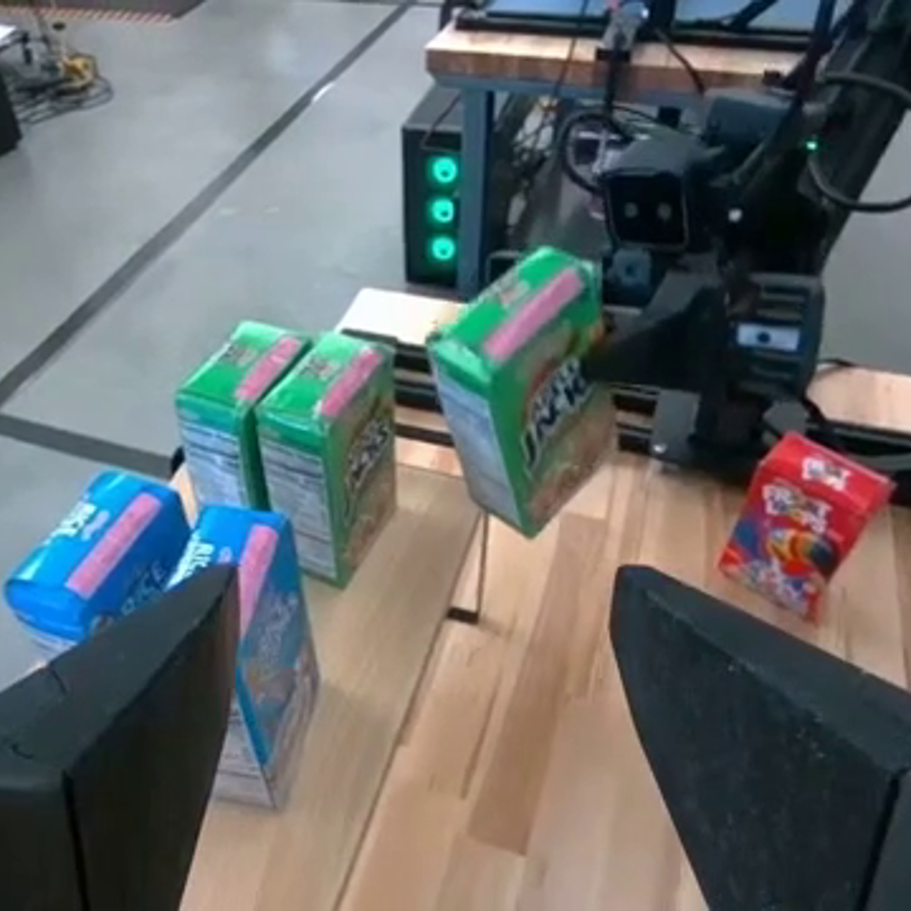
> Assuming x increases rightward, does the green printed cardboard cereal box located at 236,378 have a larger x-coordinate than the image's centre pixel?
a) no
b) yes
a
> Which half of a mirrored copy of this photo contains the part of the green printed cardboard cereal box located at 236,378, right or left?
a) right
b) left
a
